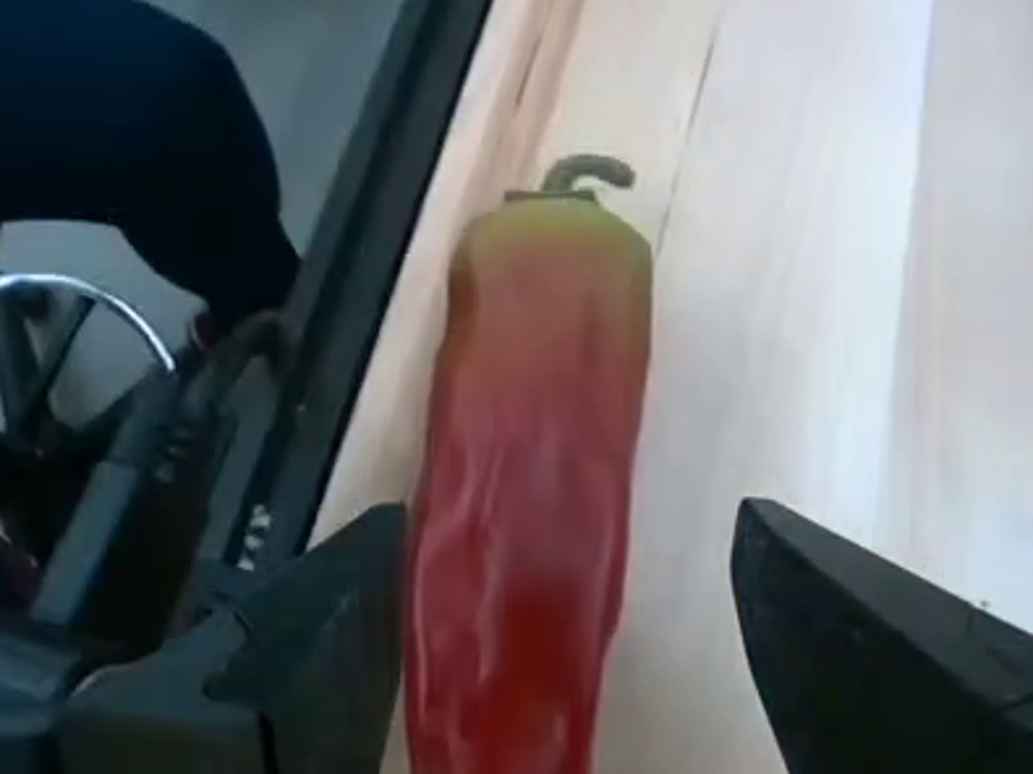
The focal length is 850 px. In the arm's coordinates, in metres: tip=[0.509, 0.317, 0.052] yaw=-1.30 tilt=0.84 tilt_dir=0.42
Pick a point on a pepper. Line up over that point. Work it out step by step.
Pepper: pixel (524, 534)
Where the gripper would land: (580, 567)
Gap right in the picture ≈ -0.008 m
Gap up in the picture ≈ 0.005 m
Picture right, in the arm's axes = (cos(yaw), sin(yaw)) = (cos(-1.30), sin(-1.30)) = (0.267, -0.964)
Picture up, in the arm's axes = (-sin(yaw), cos(yaw)) = (0.964, 0.267)
Move = gap right × picture right + gap up × picture up = -0.008 × (0.267, -0.964) + 0.005 × (0.964, 0.267) = (0.003, 0.009) m
Goal = tip + move = (0.509, 0.317) + (0.003, 0.009) = (0.512, 0.326) m
Distance to move = √(0.003² + 0.009²) = 0.009 m
Lined up before moving (within 0.02 m)? 0.009 < 0.02, so yes
